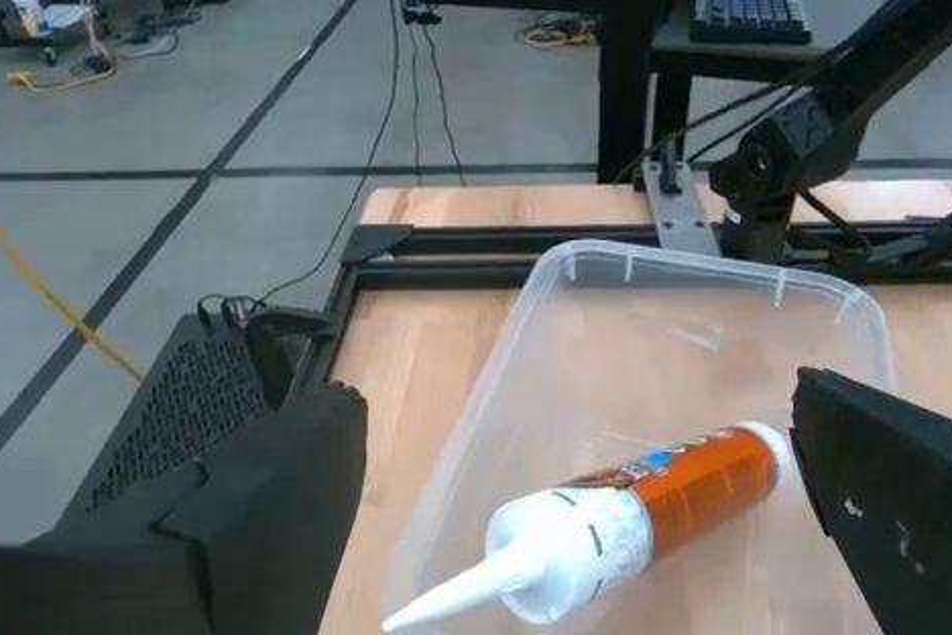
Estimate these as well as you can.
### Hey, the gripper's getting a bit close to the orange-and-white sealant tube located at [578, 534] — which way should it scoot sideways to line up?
right

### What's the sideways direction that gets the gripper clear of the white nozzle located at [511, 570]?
right

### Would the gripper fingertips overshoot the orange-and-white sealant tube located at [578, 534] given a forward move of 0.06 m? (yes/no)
no

